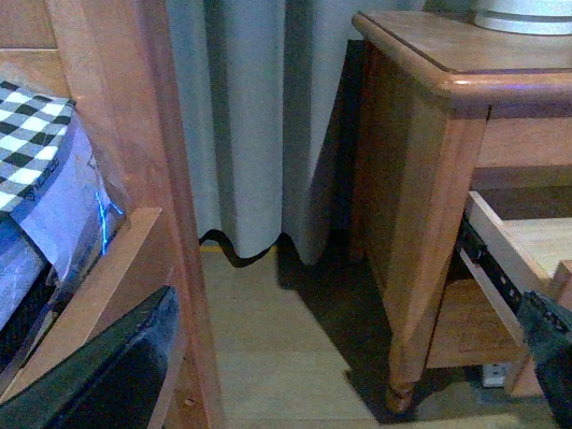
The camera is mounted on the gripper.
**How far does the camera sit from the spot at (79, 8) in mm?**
286 millimetres.

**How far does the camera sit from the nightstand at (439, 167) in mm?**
389 millimetres.

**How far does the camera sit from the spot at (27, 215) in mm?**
239 millimetres.

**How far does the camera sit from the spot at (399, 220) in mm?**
523 millimetres.

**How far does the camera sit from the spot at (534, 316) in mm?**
92 millimetres.

